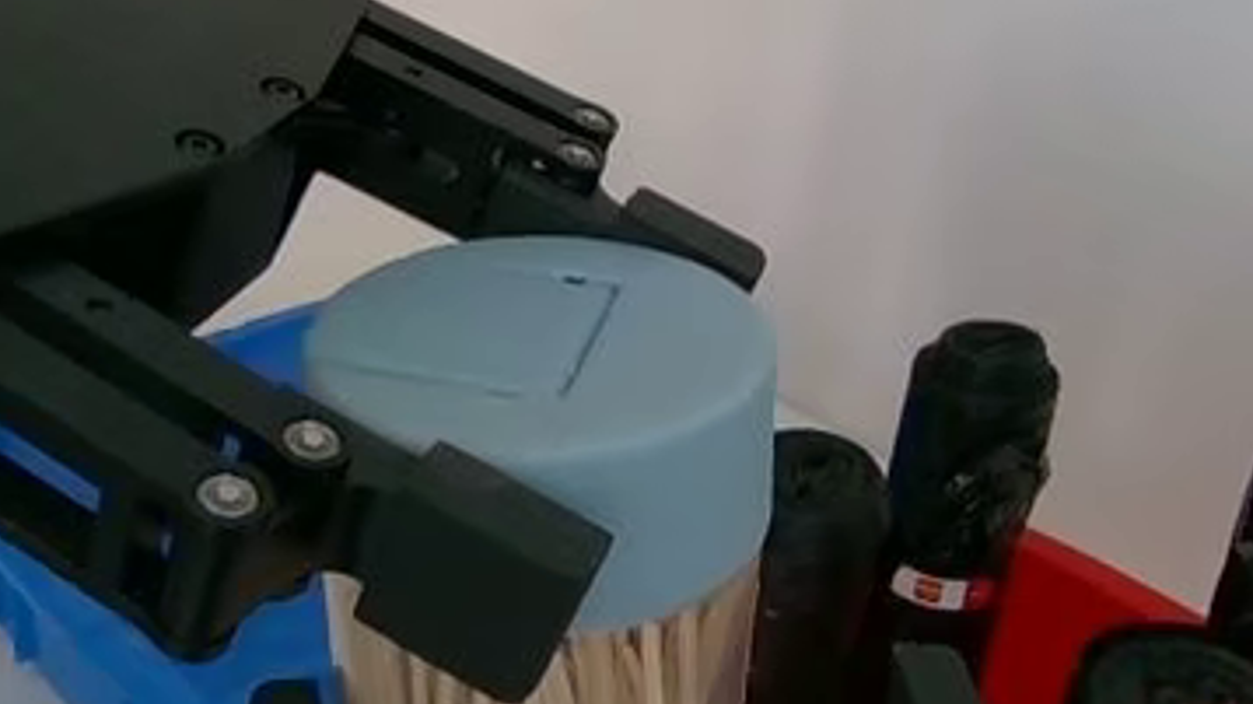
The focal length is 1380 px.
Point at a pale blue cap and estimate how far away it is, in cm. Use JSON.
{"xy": [600, 369], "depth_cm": 13.8}
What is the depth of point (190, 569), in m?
0.112
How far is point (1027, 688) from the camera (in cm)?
45.7
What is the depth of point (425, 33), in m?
0.181
